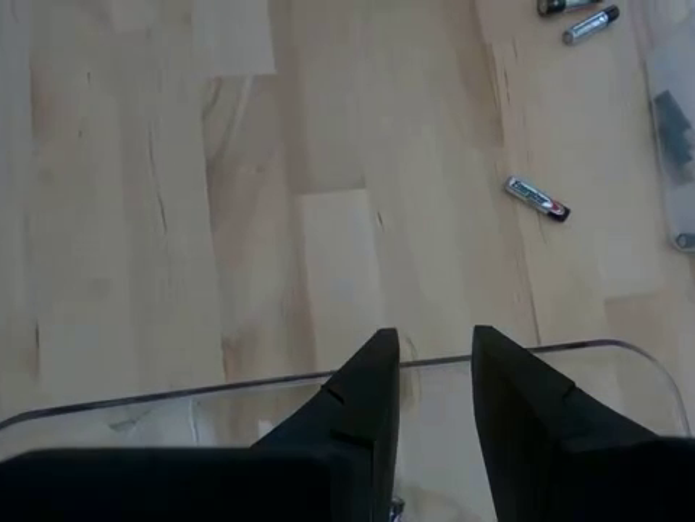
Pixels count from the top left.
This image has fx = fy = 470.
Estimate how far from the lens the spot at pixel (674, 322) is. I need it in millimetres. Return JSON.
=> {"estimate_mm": 284}
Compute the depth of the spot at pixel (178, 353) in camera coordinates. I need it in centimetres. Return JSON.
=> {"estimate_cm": 26.2}
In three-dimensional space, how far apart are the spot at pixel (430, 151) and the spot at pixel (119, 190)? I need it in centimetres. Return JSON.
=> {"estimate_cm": 18.3}
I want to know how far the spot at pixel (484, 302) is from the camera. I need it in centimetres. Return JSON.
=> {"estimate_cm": 27.8}
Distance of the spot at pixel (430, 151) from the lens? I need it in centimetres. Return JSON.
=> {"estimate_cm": 29.2}
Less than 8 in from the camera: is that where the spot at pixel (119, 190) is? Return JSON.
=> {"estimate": false}
